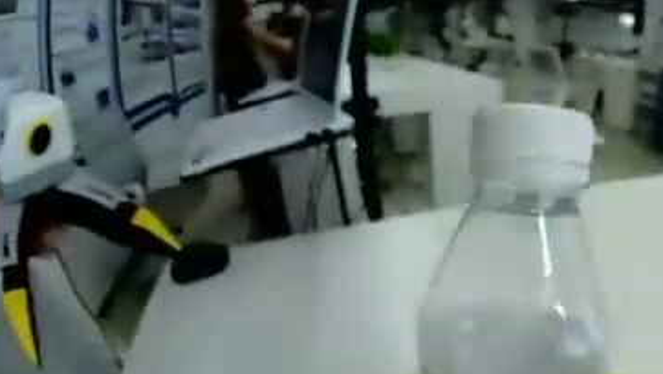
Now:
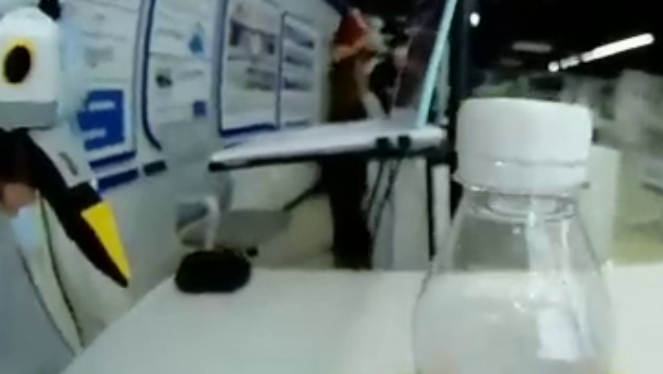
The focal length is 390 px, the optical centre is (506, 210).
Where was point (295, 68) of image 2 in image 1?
[184, 32]
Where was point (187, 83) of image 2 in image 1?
[89, 74]
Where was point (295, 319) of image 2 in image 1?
[278, 281]
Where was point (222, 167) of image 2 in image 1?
[192, 179]
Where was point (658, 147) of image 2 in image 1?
[544, 68]
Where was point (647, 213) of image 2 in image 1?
hidden
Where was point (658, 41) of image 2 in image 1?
out of view
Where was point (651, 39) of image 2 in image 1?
out of view
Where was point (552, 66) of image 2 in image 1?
out of view
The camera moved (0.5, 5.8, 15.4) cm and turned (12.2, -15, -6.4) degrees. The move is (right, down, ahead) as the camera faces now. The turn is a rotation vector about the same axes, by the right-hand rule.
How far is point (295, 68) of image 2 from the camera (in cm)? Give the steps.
Match in image 1: (184, 32)
Lens distortion: too large to triangulate
Depth ≈ 322.5 cm
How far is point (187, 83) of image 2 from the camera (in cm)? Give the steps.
Match in image 1: (89, 74)
Lens distortion: too large to triangulate
Depth ≈ 161.8 cm
